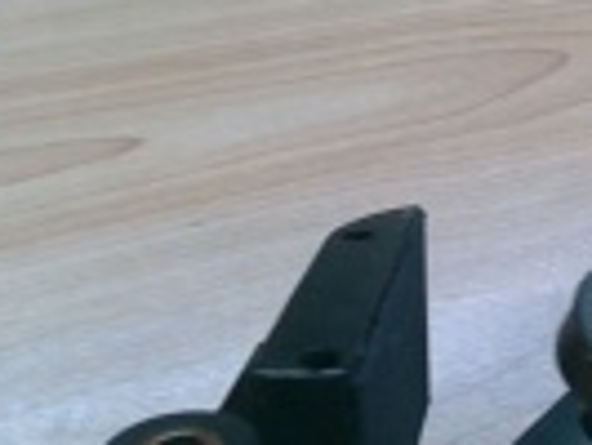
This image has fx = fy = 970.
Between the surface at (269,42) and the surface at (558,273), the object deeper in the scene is the surface at (269,42).
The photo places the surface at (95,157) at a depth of twenty-one centimetres.
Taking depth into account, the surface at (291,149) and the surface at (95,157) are four centimetres apart.
